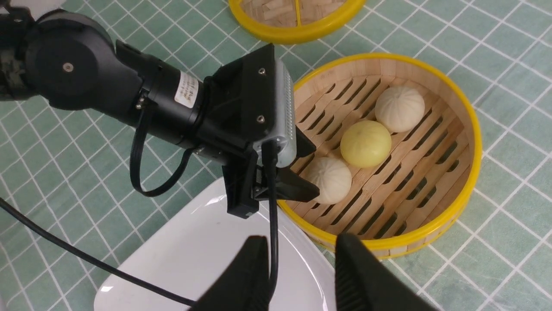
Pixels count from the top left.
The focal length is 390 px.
Find which of pixel (x=539, y=123) and pixel (x=49, y=85) lies farther from the camera. Use a full sentence.
Out of pixel (x=539, y=123) and pixel (x=49, y=85), the one further from the camera is pixel (x=539, y=123).

distance from camera to pixel (x=226, y=259)? Use a full sentence.
The range from the camera to pixel (x=226, y=259) is 45.6 centimetres.

Given pixel (x=319, y=80) and pixel (x=242, y=50), return the one farther from the camera. Use a full sentence.
In terms of distance to the camera, between pixel (x=319, y=80) and pixel (x=242, y=50) the larger belongs to pixel (x=242, y=50).

what's the real distance pixel (x=324, y=198) to pixel (x=319, y=80)
Use a full sentence.
Between pixel (x=324, y=198) and pixel (x=319, y=80), the distance is 15.1 centimetres.

Compute the depth of pixel (x=324, y=198) in camera coordinates. Use a full sentence.
Along the camera's viewing axis, pixel (x=324, y=198) is 40.8 centimetres out.

What's the distance from my viewpoint to pixel (x=491, y=142)? Use a full sentence.
Seen from the camera, pixel (x=491, y=142) lies at a depth of 44.2 centimetres.

Checking: how far is pixel (x=491, y=142) from pixel (x=539, y=123)? Use a full sentence.
From pixel (x=491, y=142) to pixel (x=539, y=123) it is 5.5 centimetres.

